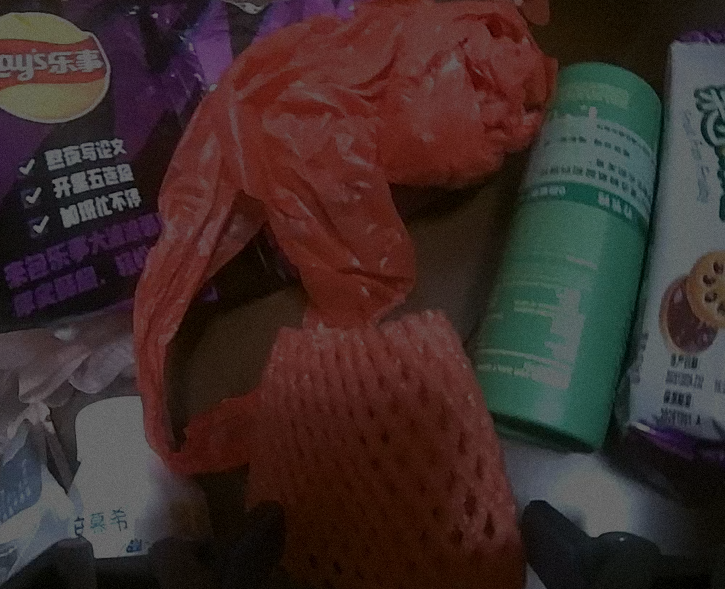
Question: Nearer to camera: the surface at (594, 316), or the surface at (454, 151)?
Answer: The surface at (594, 316), it seems.

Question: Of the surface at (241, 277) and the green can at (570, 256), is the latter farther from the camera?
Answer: No.

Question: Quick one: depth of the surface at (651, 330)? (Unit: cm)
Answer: About 14.1 cm from the camera.

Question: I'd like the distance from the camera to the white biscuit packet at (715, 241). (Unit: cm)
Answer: The camera is 13.6 cm from the white biscuit packet at (715, 241).

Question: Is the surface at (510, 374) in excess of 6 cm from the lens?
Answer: Yes.

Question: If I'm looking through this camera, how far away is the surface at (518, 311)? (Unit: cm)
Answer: Roughly 15.4 cm.

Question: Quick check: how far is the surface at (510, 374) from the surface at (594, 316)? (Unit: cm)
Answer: I get 3.1 cm.

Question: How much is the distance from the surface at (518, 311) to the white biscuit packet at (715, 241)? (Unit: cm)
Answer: I get 6.6 cm.

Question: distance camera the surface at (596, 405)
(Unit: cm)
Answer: It's 14.4 cm away.

